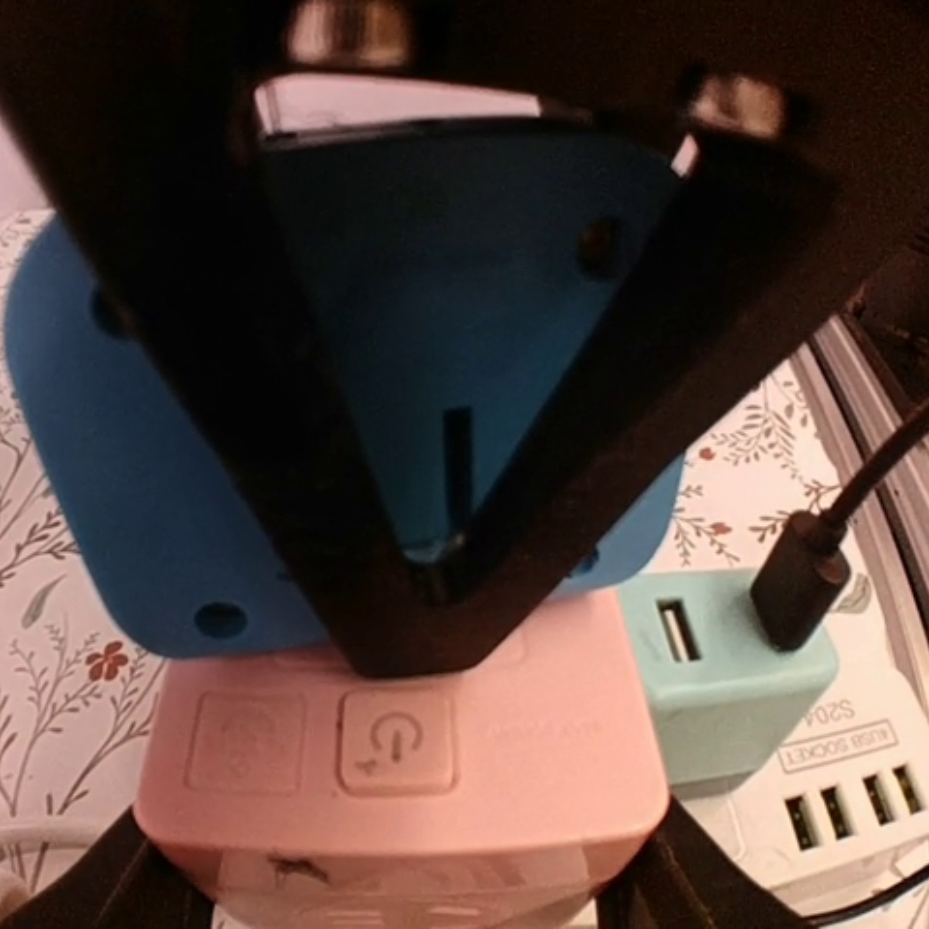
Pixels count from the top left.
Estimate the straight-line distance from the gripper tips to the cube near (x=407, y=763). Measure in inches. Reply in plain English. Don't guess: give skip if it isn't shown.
My estimate: 1.4 inches.
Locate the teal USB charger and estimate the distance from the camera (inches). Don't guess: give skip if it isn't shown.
(x=736, y=668), 3.3 inches
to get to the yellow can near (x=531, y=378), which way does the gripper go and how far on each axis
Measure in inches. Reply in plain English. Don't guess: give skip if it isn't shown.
skip
